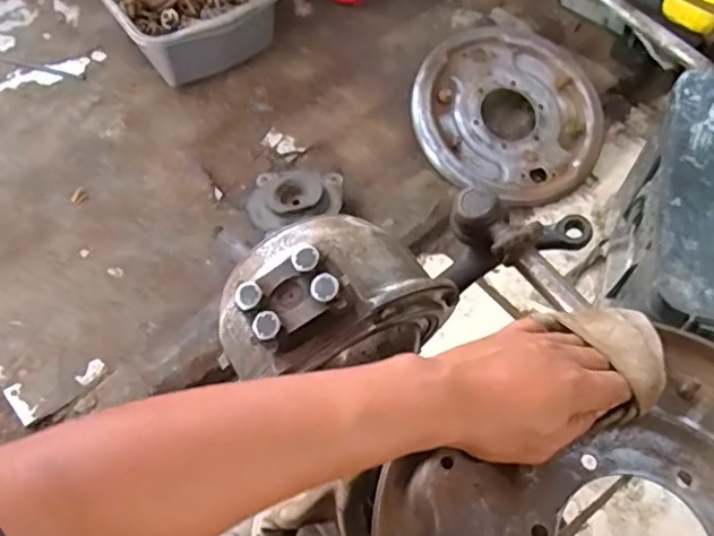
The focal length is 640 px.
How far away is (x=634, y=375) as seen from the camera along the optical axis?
0.389m

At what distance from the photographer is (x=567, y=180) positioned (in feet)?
3.175

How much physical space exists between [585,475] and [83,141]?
875 millimetres

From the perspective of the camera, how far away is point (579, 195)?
965 millimetres

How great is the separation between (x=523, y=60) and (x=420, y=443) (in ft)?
2.697

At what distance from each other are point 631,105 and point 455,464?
33.59 inches

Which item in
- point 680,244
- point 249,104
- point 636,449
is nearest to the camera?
point 636,449

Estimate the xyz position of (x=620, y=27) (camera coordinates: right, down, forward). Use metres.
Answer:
(0.434, -0.393, 1.087)

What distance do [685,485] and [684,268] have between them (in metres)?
0.324

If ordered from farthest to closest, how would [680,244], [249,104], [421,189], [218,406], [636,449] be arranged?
1. [249,104]
2. [421,189]
3. [680,244]
4. [636,449]
5. [218,406]

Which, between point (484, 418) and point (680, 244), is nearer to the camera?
point (484, 418)

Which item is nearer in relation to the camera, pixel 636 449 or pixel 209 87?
pixel 636 449

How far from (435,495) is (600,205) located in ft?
2.275

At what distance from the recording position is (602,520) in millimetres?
718

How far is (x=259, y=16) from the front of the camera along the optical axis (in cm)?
101.9

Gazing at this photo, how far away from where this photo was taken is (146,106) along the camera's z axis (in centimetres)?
102.5

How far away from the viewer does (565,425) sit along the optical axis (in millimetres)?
365

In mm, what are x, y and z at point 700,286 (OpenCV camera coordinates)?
(343, 20, 639)

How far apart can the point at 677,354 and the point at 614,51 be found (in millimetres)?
778

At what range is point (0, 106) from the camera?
101.5cm

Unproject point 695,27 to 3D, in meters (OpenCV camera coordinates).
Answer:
(0.506, -0.357, 0.988)

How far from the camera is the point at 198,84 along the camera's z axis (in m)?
1.062
